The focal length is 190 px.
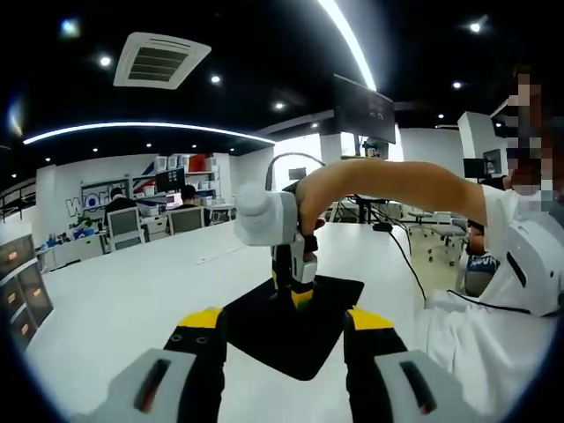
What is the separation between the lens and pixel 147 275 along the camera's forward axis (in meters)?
0.44

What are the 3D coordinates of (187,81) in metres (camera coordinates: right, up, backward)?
(-1.580, 2.284, -2.009)

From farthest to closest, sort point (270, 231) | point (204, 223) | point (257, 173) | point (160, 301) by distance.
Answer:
1. point (257, 173)
2. point (204, 223)
3. point (160, 301)
4. point (270, 231)

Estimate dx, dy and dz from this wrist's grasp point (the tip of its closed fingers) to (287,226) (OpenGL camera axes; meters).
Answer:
(0.005, 0.048, -0.095)

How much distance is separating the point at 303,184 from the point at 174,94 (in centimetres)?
363.4

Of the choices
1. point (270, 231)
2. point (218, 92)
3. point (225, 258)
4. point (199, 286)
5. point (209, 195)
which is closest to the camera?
point (270, 231)

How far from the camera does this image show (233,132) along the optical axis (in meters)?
4.15

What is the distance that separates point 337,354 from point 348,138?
526.2cm

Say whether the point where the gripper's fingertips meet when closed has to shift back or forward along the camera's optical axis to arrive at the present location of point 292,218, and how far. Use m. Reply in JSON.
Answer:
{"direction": "forward", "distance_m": 0.096}

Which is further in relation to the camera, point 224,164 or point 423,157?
point 224,164

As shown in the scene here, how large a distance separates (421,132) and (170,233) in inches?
218.19

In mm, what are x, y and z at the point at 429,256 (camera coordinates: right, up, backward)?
(1978, -456, -1960)

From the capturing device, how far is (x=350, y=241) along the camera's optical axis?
0.65 meters

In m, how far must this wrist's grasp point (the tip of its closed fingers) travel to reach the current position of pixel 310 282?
0.13

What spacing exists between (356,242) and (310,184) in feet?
1.59

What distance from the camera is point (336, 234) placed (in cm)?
77.1

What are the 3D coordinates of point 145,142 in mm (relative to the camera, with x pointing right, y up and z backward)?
(-3779, 2199, -3606)

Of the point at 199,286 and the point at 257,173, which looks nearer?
the point at 199,286

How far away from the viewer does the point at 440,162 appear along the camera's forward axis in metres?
3.18

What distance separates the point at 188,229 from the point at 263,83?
2.70 m

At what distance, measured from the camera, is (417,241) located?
2.64 m

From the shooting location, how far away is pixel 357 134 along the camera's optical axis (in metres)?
0.90

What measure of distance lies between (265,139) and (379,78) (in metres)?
3.73

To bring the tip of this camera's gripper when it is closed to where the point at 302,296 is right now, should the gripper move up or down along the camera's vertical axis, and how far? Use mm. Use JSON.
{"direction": "down", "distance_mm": 53}

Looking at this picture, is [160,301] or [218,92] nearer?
[160,301]

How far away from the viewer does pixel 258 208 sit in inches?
7.64

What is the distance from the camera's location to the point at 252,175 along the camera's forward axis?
20.141ft
